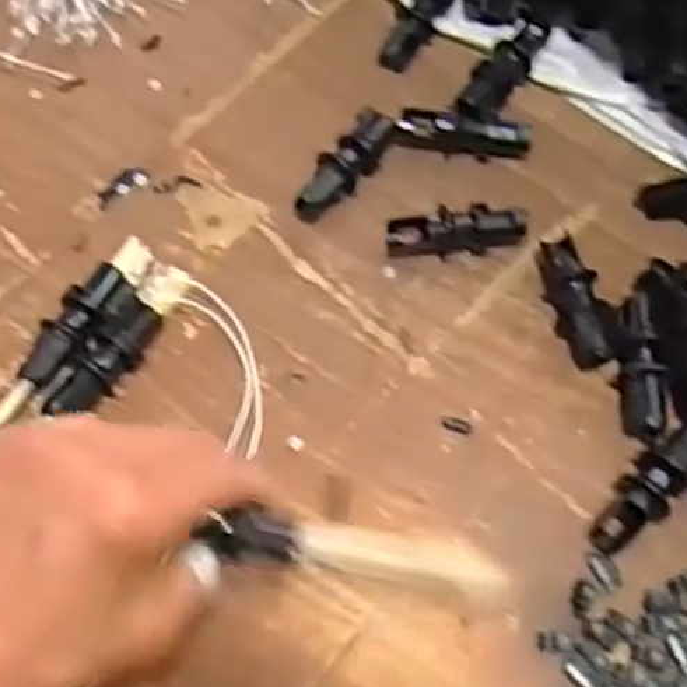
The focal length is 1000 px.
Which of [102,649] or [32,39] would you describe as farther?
[32,39]

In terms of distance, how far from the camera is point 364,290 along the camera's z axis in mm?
486

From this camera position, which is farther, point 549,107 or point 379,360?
point 549,107

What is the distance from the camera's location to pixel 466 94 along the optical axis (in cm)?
51.4

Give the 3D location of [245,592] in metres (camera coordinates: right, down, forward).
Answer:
(-0.040, 0.103, 0.418)

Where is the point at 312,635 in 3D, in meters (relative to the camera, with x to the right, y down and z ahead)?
(-0.013, 0.120, 0.417)

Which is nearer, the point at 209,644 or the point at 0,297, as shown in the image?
the point at 209,644

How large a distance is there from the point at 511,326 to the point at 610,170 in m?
0.106

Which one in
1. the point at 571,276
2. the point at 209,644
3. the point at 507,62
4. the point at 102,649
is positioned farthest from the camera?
the point at 507,62

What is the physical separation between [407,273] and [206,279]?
9.8 centimetres

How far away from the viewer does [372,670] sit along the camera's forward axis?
16.24 inches

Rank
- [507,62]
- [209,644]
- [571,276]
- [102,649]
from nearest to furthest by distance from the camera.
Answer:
[102,649]
[209,644]
[571,276]
[507,62]

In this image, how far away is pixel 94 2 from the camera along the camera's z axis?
21.48 inches

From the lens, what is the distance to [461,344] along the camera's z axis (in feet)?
1.555

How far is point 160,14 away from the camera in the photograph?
0.549m

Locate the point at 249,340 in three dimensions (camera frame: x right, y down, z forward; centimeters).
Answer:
(-4.4, -0.1, 47.2)

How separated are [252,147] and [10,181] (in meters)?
0.124

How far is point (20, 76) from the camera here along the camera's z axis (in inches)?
20.91

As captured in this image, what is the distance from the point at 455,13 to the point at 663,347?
0.221 meters

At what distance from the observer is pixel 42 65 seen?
53.2cm

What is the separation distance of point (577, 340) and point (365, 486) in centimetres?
11.8

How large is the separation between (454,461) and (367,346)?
0.225ft

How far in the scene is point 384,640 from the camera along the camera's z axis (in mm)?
418
